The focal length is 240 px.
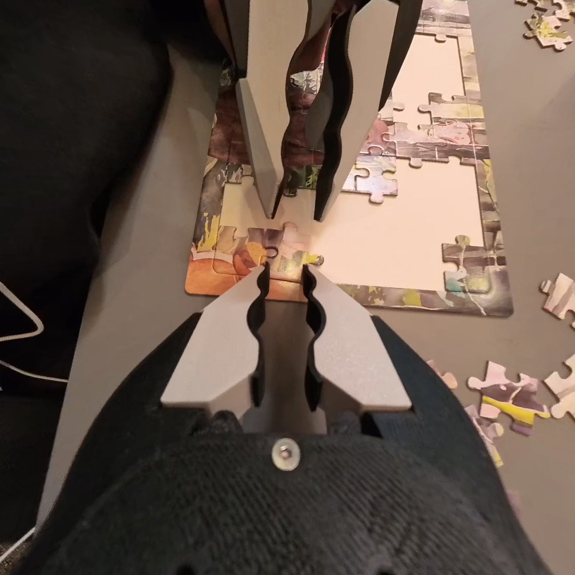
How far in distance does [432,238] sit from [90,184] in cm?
21.8

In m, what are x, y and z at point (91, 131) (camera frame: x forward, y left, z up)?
(0.136, 0.111, 0.088)

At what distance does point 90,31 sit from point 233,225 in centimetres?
13.3

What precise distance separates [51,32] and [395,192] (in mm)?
219

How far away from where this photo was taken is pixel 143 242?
0.528ft

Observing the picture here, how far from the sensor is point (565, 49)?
0.22 meters

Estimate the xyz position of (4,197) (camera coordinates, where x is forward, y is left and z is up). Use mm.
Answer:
(107, 126, 40)

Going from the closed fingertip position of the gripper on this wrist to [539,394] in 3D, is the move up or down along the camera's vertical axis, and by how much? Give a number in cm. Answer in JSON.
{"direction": "down", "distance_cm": 8.1}

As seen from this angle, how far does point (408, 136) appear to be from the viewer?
0.625 feet

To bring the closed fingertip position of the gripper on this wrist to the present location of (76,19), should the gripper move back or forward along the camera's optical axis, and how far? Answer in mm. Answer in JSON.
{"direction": "back", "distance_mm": 18}

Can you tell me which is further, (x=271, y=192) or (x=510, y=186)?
(x=510, y=186)

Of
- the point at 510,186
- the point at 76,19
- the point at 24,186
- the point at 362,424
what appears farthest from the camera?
the point at 510,186

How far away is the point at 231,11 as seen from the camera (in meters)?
0.09

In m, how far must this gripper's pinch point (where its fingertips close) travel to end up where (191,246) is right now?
0.07

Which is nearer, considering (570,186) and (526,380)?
(526,380)

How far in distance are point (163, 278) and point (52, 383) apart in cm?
13.9

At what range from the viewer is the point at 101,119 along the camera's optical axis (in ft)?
0.46

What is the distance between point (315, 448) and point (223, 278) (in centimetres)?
12.4

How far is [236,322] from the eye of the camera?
0.294 ft

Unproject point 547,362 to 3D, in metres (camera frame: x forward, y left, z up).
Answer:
(0.155, -0.167, -0.048)

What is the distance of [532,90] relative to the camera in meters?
0.21

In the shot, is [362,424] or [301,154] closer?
[362,424]

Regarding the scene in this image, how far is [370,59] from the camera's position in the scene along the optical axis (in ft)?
0.39

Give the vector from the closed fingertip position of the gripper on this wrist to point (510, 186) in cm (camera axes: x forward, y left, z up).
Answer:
(3.1, -17.0, 6.3)

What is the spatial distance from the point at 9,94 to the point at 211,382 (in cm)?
16.3

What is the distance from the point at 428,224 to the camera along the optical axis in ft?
0.57

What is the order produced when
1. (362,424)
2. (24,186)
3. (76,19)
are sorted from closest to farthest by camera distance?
(362,424) → (24,186) → (76,19)
